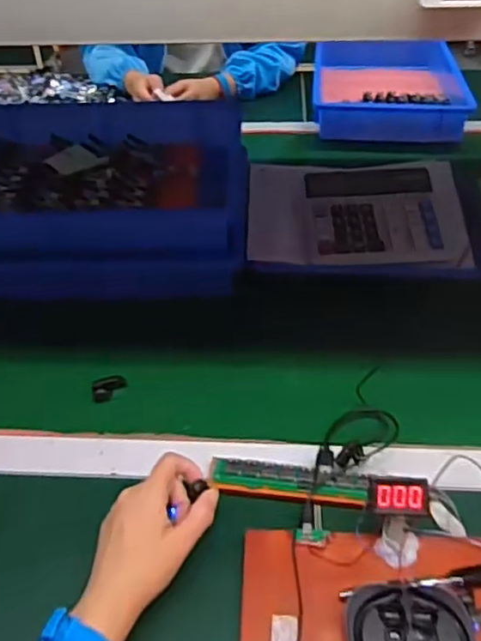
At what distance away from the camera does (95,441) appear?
62.3 centimetres

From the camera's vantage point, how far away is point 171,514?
1.770ft

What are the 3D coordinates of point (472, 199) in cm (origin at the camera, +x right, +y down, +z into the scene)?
(33.9, -18.0, 82.5)

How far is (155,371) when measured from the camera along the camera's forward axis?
99.0 cm

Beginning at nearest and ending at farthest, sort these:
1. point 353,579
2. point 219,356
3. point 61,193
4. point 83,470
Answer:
point 353,579, point 83,470, point 61,193, point 219,356

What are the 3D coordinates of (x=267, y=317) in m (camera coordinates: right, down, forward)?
(0.048, -0.014, 1.060)

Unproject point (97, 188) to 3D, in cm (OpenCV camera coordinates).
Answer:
(-19.9, -18.6, 78.2)

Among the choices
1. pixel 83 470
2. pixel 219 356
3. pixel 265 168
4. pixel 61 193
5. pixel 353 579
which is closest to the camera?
pixel 353 579

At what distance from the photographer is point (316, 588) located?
1.615 ft

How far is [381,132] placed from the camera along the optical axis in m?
1.018

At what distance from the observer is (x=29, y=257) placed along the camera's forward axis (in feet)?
2.741

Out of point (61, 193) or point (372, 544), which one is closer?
point (372, 544)

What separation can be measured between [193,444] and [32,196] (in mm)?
412

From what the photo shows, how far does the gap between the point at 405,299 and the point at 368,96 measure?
41.6 cm

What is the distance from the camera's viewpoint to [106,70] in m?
1.209

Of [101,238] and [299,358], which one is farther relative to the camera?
[299,358]

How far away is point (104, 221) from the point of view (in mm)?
802

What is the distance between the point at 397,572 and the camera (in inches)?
19.49

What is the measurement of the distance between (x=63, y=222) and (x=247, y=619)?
1.819ft

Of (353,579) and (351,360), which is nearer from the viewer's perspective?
(353,579)

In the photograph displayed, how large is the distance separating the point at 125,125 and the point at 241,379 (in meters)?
0.483

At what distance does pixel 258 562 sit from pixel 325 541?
5.7 cm

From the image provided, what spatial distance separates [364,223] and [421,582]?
1.463ft
